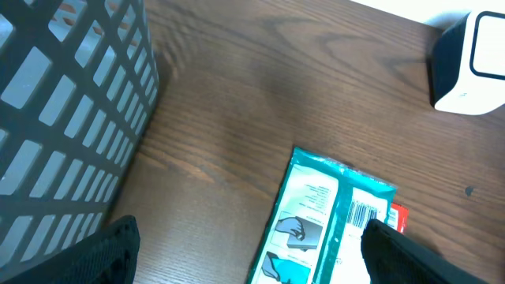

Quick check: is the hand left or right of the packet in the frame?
left
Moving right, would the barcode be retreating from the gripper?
yes
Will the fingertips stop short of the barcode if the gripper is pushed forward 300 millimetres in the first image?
no
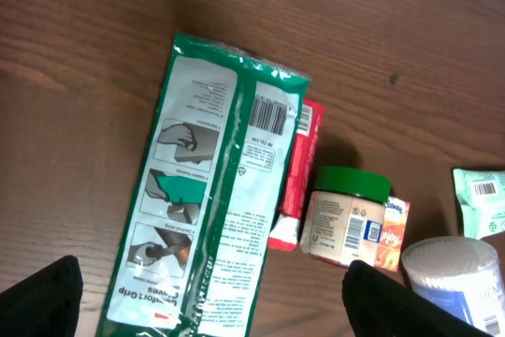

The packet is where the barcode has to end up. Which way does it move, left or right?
left
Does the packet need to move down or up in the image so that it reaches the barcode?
up
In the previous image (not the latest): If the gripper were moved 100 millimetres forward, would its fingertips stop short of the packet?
yes
